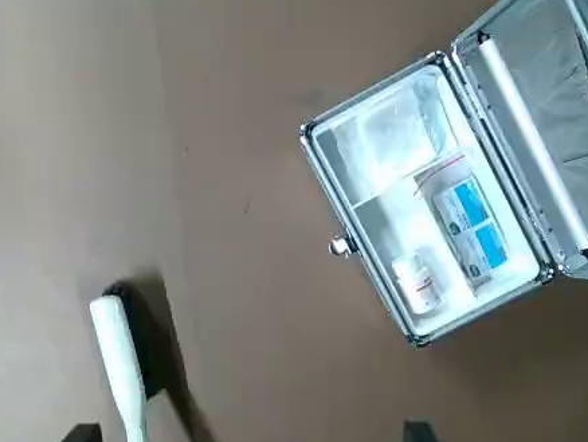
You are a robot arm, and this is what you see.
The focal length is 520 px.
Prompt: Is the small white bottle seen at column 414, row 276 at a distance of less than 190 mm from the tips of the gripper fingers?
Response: no

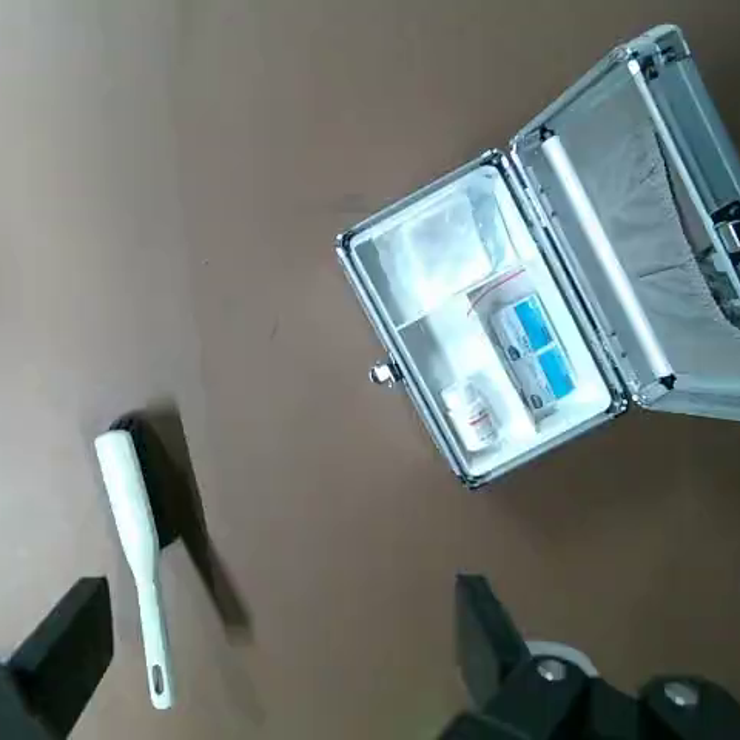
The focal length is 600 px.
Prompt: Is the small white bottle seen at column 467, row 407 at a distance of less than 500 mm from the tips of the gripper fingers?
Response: yes

